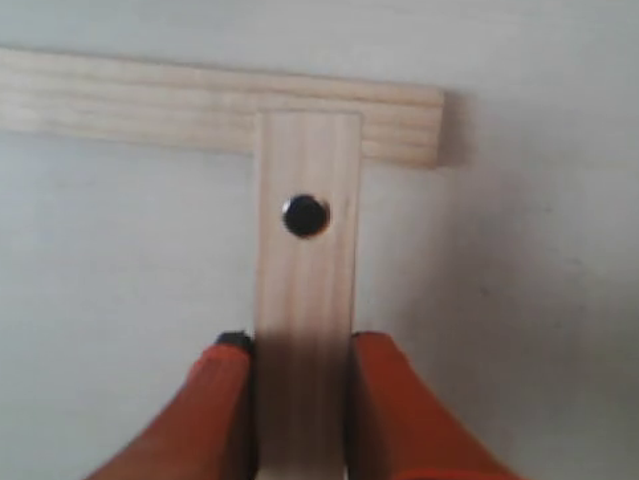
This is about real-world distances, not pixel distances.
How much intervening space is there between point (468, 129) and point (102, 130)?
83 mm

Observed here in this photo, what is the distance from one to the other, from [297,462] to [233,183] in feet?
0.223

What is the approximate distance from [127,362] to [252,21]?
0.086 m

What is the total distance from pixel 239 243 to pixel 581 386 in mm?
88

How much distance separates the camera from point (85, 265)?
15.5 centimetres

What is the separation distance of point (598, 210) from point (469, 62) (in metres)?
0.045

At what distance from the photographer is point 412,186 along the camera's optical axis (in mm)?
151

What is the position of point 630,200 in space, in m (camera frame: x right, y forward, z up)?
(0.071, 0.151, 0.009)

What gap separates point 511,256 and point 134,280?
89 millimetres

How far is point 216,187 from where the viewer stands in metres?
0.151

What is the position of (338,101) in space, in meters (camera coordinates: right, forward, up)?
(0.004, 0.141, 0.030)

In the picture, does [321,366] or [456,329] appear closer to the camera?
[321,366]

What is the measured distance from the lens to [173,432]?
3.15 inches

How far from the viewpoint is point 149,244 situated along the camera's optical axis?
0.154 m

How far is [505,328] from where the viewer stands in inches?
6.18

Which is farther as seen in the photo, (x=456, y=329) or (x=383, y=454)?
(x=456, y=329)

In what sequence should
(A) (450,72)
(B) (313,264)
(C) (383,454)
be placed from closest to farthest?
(C) (383,454)
(B) (313,264)
(A) (450,72)

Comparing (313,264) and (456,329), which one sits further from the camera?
(456,329)

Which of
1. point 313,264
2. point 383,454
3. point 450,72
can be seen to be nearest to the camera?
point 383,454

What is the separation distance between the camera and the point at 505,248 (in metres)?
0.154

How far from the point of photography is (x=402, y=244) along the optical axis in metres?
0.154

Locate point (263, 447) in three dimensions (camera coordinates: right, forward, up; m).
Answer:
(-0.007, 0.080, -0.025)

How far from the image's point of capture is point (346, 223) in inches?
3.95
